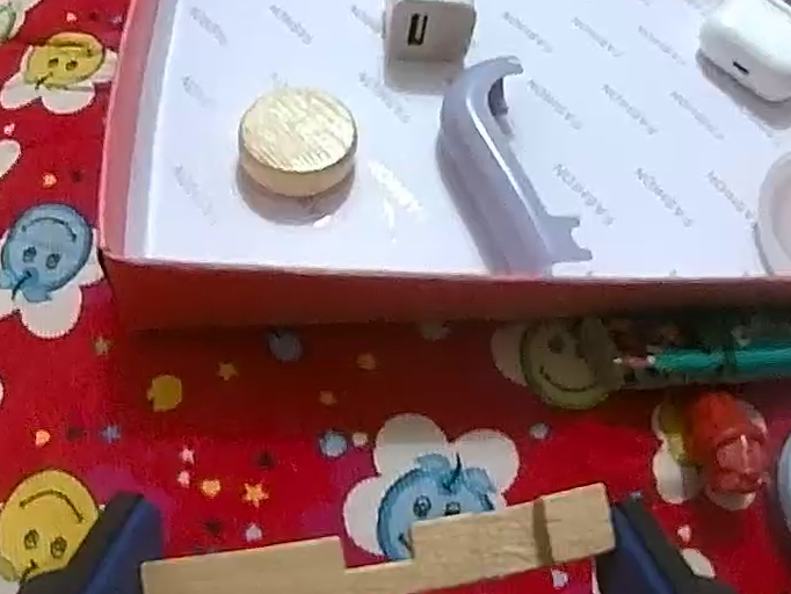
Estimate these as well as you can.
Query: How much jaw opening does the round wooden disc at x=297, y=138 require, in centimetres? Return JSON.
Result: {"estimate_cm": 3.1}
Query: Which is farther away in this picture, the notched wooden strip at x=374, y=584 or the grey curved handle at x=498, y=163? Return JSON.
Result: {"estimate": "grey curved handle"}
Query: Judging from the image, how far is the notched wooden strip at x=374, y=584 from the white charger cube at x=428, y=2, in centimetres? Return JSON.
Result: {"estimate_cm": 16.0}
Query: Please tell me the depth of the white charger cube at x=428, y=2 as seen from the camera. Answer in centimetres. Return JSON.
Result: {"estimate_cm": 19.1}
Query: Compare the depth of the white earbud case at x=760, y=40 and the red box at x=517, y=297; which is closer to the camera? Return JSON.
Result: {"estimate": "red box"}
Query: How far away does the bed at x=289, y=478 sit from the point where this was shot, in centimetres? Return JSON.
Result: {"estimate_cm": 15.1}
